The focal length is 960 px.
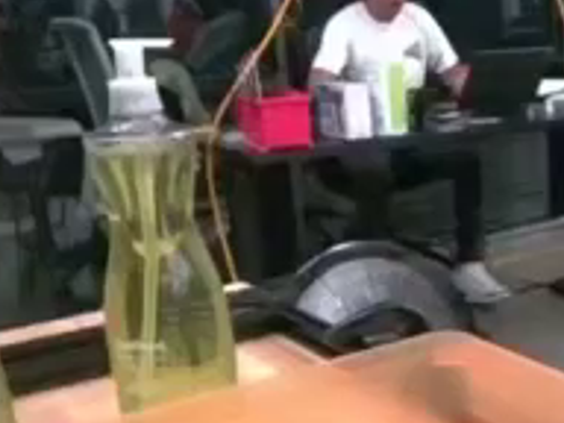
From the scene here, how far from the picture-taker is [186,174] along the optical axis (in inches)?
24.49

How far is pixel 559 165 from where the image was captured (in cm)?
499.5

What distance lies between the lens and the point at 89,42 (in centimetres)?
387.1

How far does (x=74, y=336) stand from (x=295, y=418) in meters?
0.351

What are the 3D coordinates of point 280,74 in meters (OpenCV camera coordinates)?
(0.016, -0.490, 3.623)

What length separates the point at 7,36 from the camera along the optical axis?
3890mm

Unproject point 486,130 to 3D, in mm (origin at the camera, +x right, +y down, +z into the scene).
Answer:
(644, -260, 2994)

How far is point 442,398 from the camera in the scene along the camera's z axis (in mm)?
577

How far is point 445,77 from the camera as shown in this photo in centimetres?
319.4

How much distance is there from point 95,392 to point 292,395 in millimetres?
262

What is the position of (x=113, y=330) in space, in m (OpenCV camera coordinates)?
(-0.098, 0.073, 0.615)

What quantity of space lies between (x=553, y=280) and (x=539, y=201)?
3.258 ft

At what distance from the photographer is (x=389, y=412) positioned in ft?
1.878

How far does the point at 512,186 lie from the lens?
4907 mm

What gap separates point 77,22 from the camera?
12.916 feet
